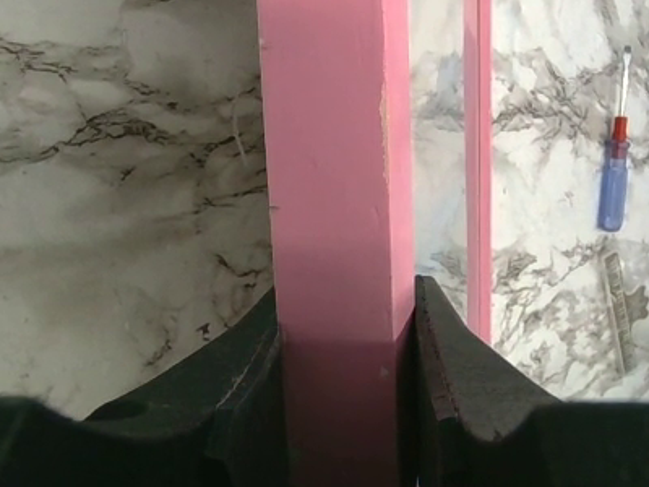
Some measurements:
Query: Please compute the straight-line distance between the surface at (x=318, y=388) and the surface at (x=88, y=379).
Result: 8.0 inches
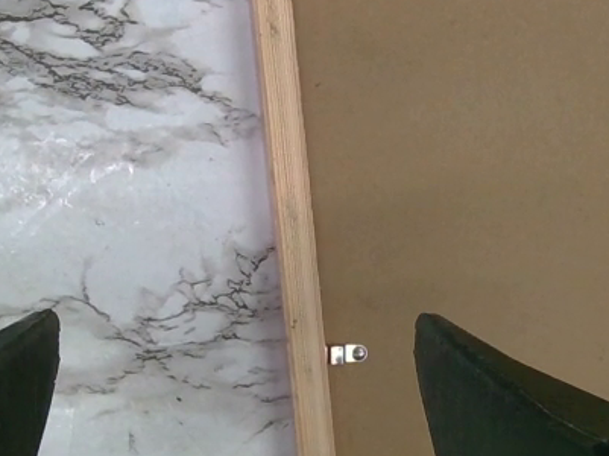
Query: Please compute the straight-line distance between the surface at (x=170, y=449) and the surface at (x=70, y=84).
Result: 6.3 inches
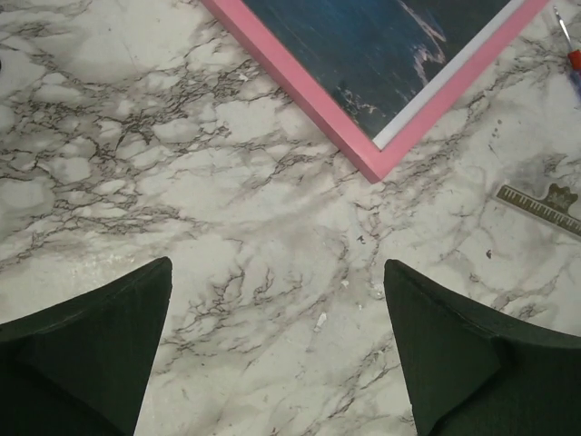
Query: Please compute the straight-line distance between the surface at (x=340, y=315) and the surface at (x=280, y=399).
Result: 3.7 inches
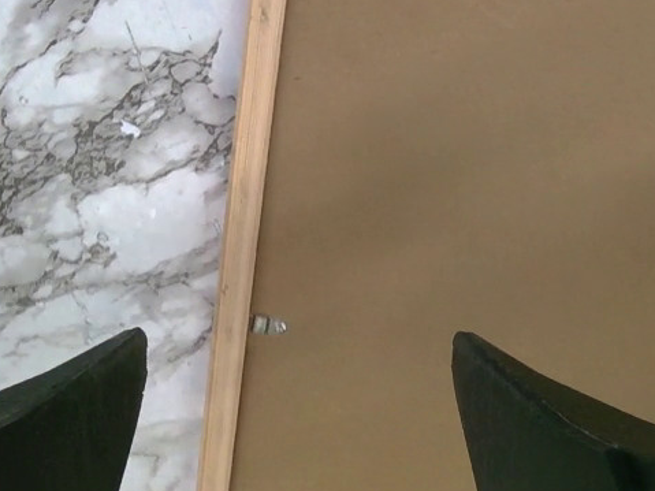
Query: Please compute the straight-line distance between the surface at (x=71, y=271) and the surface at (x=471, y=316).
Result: 7.4 inches
